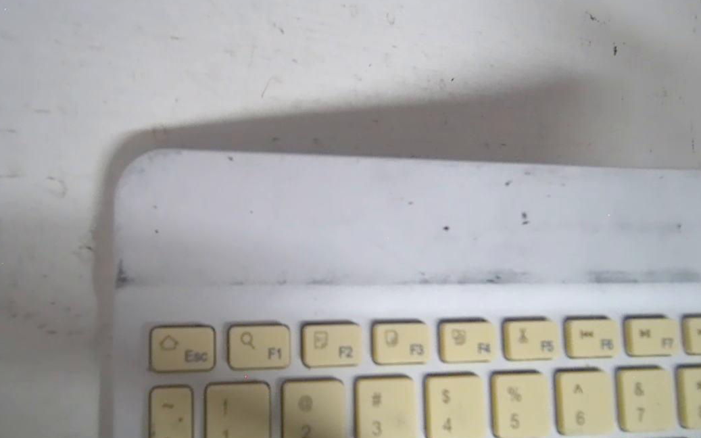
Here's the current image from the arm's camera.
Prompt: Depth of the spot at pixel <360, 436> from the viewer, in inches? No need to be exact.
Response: 4 in

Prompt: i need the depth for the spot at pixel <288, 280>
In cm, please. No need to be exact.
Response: 9 cm

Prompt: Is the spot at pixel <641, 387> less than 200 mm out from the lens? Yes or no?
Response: yes

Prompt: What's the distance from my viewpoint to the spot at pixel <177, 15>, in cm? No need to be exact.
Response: 11 cm

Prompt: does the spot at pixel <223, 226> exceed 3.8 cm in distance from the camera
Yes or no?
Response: yes

